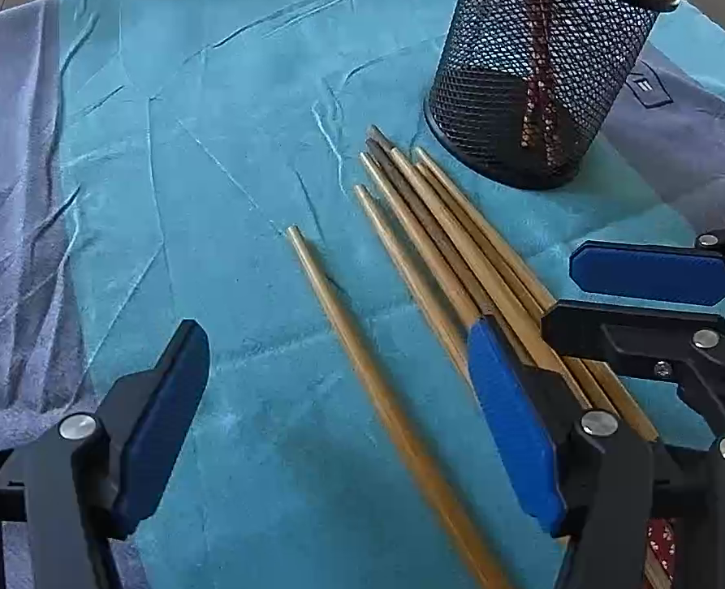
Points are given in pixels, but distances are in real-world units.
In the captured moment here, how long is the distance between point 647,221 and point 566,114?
0.241ft

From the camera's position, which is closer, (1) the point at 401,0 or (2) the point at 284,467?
(2) the point at 284,467

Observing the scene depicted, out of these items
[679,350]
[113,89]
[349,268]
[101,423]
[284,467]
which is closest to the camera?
[101,423]

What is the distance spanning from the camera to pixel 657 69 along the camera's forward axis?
28.6 centimetres

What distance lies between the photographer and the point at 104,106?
0.597ft

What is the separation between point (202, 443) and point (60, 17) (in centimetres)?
22.9

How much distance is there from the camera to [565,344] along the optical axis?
0.446 ft

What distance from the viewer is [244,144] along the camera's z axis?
186 millimetres

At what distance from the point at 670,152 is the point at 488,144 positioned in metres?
0.136

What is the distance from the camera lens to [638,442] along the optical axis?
0.074 meters

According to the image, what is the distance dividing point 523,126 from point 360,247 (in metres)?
0.080

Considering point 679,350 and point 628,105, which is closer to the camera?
point 679,350

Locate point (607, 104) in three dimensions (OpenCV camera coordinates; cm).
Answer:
(10.0, -7.1, 17.2)

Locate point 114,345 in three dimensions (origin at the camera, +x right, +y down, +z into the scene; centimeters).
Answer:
(-7.2, 1.8, 13.5)

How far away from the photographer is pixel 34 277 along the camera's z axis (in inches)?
5.44

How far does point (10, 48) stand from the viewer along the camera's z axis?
0.184 m

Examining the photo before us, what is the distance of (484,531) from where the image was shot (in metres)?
0.127

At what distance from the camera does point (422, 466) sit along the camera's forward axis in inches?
5.25

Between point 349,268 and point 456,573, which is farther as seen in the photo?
point 349,268

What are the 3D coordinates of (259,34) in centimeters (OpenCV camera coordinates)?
(-5.2, -13.1, 22.6)

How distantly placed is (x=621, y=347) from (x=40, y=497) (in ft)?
0.422

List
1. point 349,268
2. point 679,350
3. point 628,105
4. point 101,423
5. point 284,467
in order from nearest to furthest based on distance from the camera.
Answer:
1. point 101,423
2. point 679,350
3. point 284,467
4. point 349,268
5. point 628,105

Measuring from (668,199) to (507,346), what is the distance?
173 millimetres
